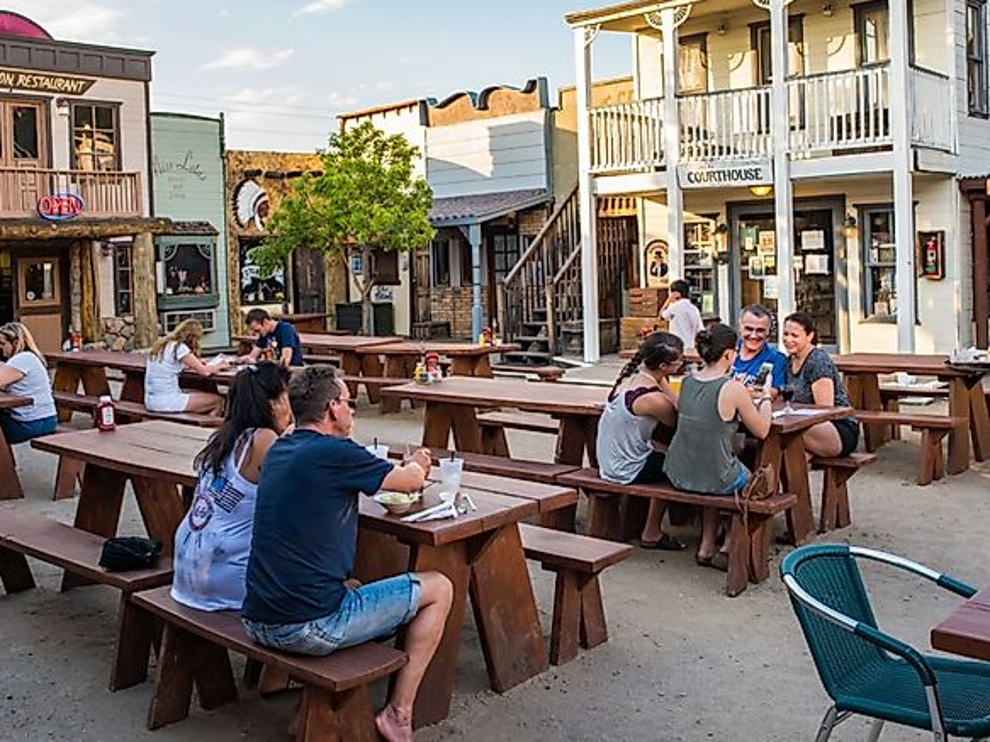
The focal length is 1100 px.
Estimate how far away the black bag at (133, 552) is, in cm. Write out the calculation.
Endpoints: (99, 554), (160, 554)
Physical size ≈ 26.2 cm
Size in the image = 160 - 99 = 61 px
Depth = focal length × physical size / size in the image = 1100 × 26.2 / 61 = 472.5 cm
